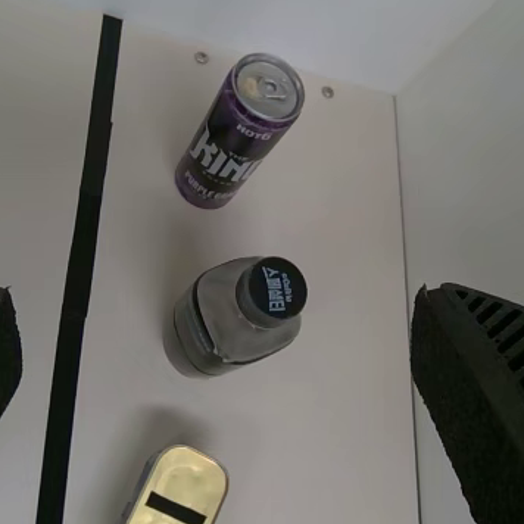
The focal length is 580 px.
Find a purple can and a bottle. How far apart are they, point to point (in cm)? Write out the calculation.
Purple can: at (261, 97), depth ≈ 39.5 cm
Bottle: at (237, 317), depth ≈ 34.9 cm
Difference in the image plane ≈ 14.6 cm
Depth difference = 39.5 - 34.9 = 4.6 cm
Distance = √(difference in the image plane² + depth difference²) = √(14.6² + 4.6²) = 15.3 cm
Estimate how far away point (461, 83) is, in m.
0.549
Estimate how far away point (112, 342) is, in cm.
45.6
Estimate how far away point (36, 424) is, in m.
0.418
